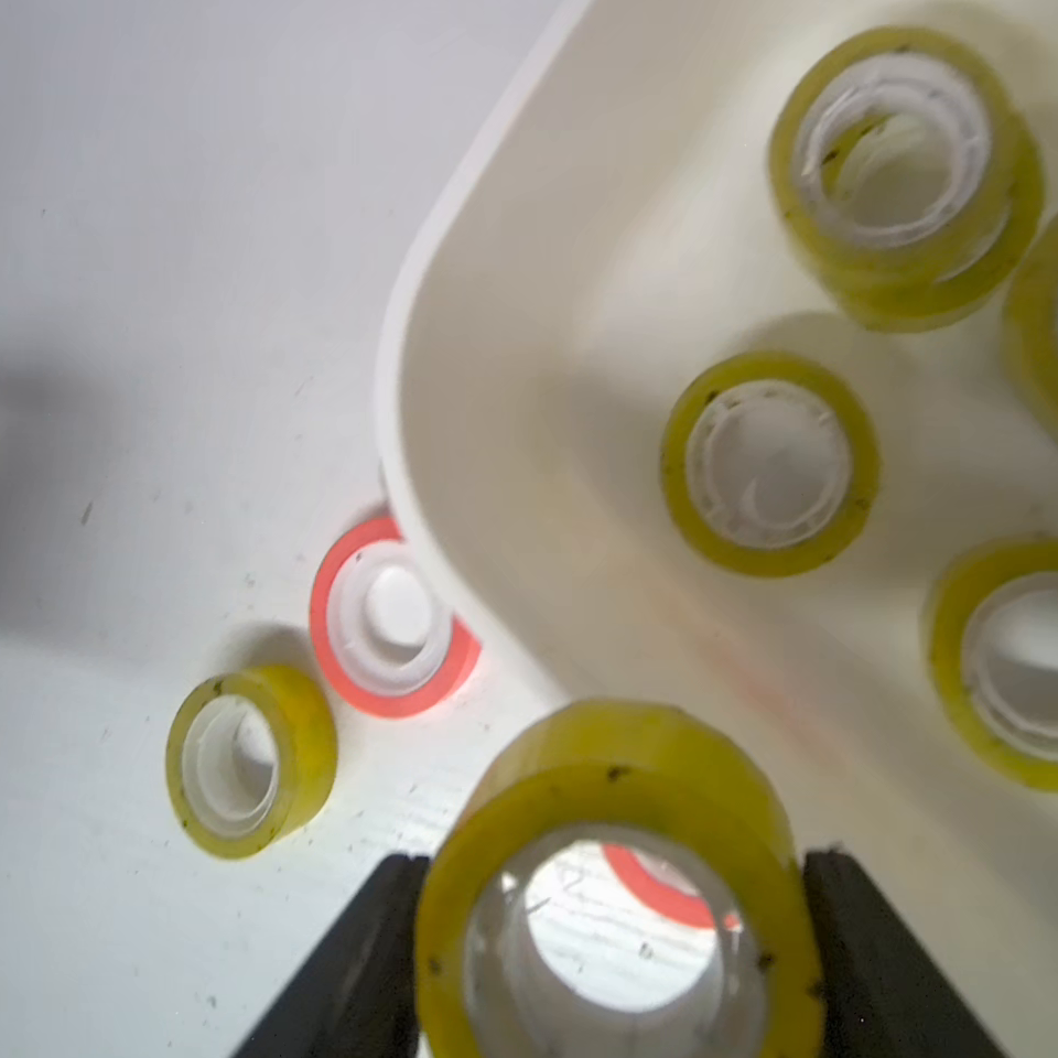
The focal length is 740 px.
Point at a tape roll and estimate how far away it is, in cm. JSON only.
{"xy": [625, 774], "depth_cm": 7.8}
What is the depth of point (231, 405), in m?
0.23
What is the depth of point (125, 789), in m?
0.24
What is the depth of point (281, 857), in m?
0.22
